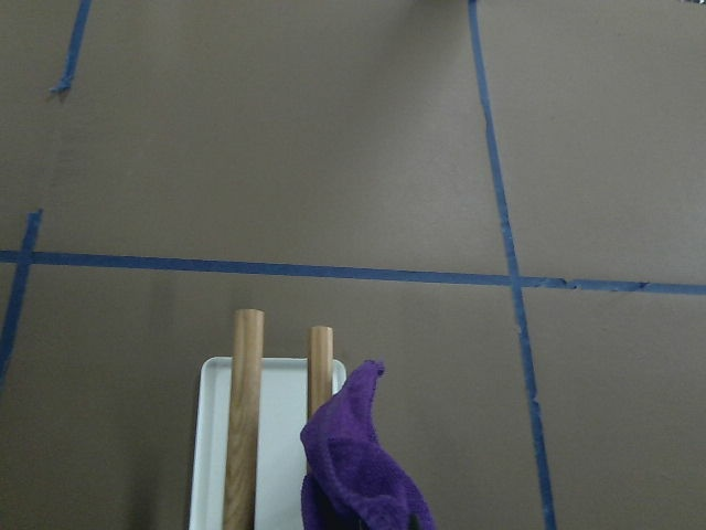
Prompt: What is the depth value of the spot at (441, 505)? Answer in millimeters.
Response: 381 millimeters

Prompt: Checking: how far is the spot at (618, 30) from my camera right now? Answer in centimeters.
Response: 61.1 centimeters

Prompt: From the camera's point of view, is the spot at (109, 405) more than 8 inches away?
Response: yep

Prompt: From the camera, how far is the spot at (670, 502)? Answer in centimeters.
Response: 41.0 centimeters

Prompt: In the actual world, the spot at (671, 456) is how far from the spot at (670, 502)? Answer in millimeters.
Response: 37 millimeters

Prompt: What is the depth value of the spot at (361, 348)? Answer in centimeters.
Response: 41.5 centimeters

